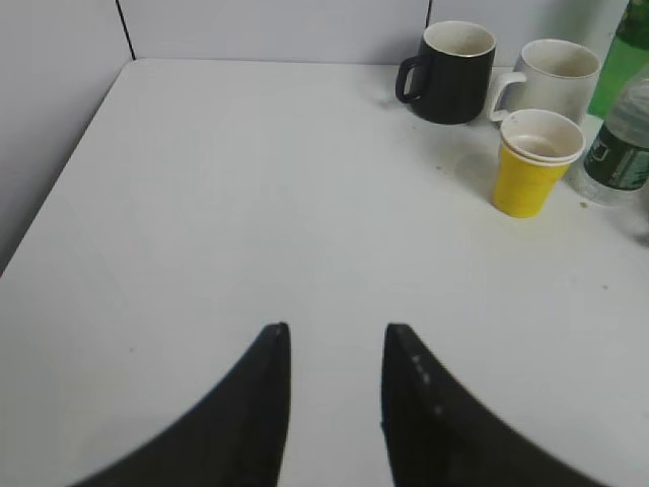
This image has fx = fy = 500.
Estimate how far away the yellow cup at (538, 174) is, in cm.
46.7
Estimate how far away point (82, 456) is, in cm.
33.4
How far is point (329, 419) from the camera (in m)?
0.352
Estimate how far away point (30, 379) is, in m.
0.369
